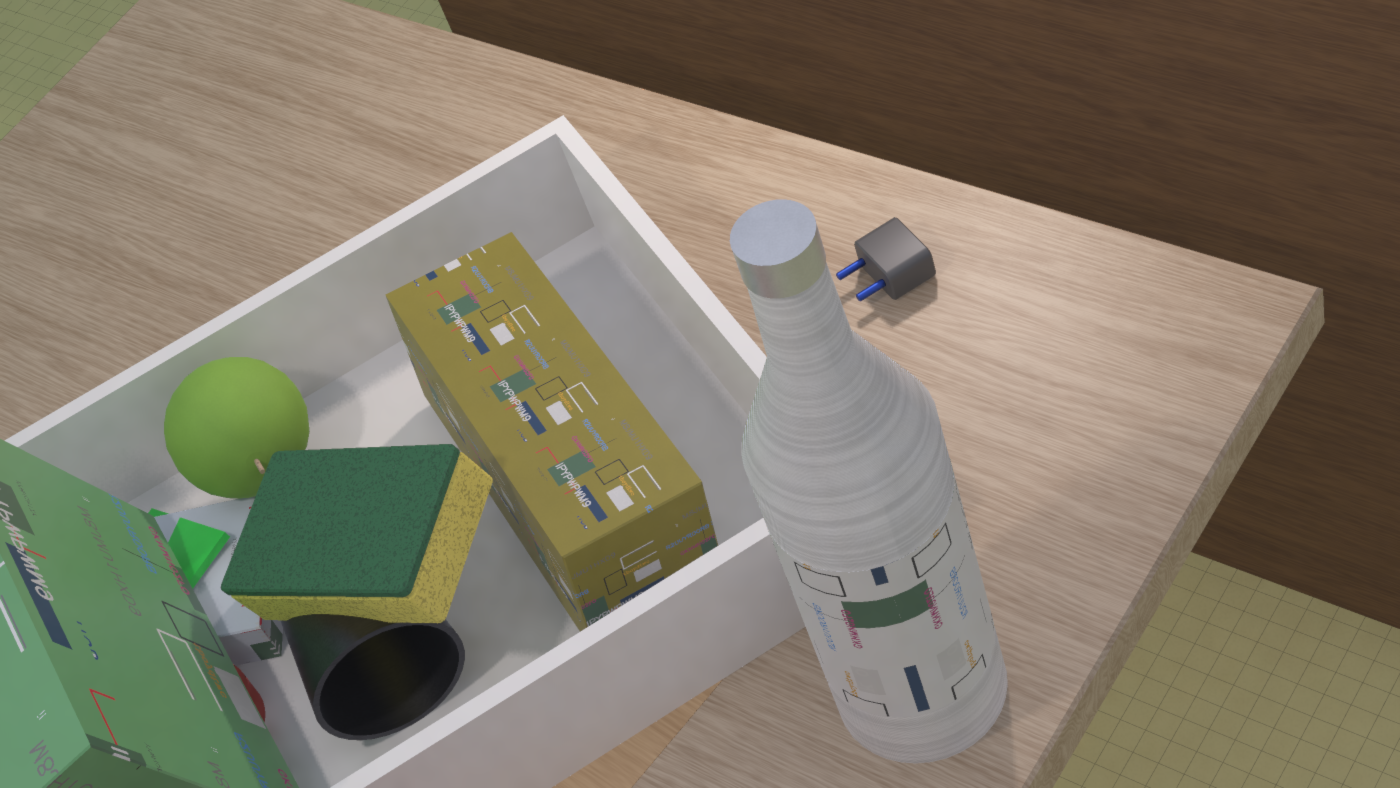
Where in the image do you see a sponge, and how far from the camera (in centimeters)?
(359, 533), 96.4 centimeters

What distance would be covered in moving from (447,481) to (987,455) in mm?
259

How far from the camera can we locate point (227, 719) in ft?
3.171

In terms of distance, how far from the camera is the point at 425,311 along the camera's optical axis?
3.509 ft

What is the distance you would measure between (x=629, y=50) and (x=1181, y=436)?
68.9 cm

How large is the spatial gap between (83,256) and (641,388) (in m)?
0.383

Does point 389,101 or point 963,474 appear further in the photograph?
point 389,101

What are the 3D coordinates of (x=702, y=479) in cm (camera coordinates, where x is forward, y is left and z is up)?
(106.7, -0.1, -4.2)

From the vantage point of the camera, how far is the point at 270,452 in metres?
1.071

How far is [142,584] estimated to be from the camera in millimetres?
1000

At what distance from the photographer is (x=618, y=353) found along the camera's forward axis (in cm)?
113.2

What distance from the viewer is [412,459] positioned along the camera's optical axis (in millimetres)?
972

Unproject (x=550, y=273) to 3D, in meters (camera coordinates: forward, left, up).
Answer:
(1.180, 0.080, 0.065)

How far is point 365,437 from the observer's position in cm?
113.9

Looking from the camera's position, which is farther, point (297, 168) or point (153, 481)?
point (297, 168)

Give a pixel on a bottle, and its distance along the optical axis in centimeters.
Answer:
(863, 508), 80.4 centimeters

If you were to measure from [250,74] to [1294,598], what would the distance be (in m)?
0.850

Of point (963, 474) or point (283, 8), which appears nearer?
point (963, 474)

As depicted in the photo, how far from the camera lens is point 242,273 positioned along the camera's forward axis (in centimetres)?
124.5
